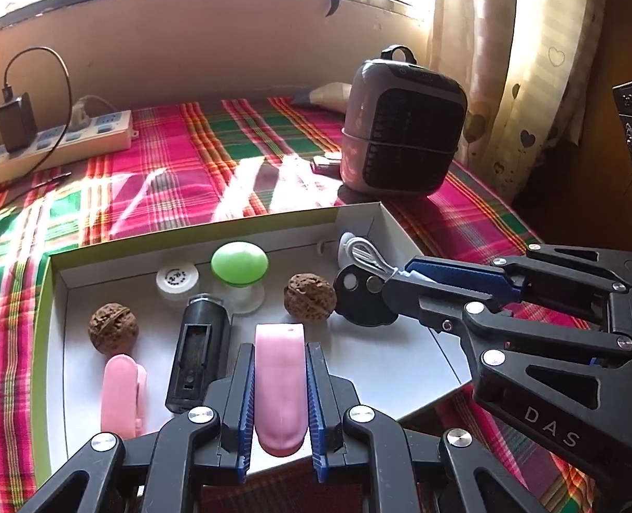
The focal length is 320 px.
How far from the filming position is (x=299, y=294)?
0.593 feet

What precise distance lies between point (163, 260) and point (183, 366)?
0.080 metres

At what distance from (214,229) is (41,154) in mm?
268

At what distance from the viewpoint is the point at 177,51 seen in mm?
387

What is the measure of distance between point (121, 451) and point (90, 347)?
12.7 cm

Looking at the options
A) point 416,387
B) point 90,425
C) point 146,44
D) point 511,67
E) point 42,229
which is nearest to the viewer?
point 90,425

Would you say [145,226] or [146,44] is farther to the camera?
[146,44]

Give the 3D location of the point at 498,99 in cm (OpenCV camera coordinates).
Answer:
(29.8, -25.0, 40.5)

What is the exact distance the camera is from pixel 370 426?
7.3cm

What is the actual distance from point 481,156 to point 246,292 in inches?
18.26

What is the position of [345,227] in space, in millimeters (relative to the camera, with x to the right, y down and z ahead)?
(23, -22, 247)

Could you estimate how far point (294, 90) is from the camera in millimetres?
520

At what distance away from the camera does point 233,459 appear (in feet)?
0.208

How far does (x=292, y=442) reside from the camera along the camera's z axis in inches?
3.42

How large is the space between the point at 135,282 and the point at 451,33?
1.877 ft

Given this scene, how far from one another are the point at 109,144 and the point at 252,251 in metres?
0.252

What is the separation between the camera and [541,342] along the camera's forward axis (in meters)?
0.083

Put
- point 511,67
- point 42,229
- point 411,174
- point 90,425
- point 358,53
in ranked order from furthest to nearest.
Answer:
point 511,67, point 358,53, point 411,174, point 42,229, point 90,425

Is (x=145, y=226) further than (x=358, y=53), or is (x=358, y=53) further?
(x=358, y=53)

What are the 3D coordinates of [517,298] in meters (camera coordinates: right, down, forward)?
(0.090, 0.017, 0.121)

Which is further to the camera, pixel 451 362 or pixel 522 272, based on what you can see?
pixel 451 362

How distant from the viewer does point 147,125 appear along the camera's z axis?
0.359 m

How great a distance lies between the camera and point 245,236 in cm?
21.0
